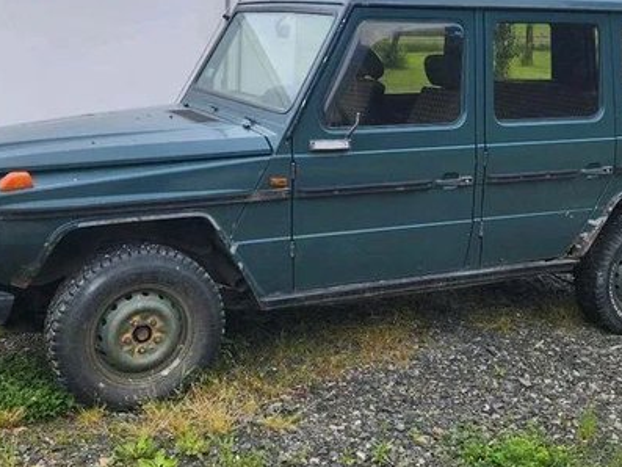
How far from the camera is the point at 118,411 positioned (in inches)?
177

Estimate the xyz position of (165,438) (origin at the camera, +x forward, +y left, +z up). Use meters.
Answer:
(4.27, 0.68, -0.95)

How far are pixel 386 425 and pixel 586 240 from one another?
1898mm

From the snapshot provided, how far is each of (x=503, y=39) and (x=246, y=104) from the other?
5.03 feet

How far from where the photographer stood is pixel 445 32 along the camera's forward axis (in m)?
4.85

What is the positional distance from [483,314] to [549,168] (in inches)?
50.2

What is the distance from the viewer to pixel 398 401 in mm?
4697

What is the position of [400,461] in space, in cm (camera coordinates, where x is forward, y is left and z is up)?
(412, -41, -104)

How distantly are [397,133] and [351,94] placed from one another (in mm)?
341

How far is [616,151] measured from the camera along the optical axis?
535cm

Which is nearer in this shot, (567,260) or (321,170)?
(321,170)

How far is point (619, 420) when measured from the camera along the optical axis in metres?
4.59

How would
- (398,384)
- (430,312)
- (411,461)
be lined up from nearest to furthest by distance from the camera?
(411,461), (398,384), (430,312)

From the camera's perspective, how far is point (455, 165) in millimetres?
4918

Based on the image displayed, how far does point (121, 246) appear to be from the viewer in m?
4.46

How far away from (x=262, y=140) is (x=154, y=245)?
77 cm

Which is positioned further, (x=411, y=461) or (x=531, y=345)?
(x=531, y=345)

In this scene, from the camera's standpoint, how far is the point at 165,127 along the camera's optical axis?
15.9 ft

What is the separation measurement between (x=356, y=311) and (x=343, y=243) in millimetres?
1267

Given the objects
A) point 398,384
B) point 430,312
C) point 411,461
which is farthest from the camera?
point 430,312

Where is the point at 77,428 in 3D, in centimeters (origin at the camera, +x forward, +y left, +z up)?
(435, 111, -92)

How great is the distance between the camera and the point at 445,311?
19.8 feet
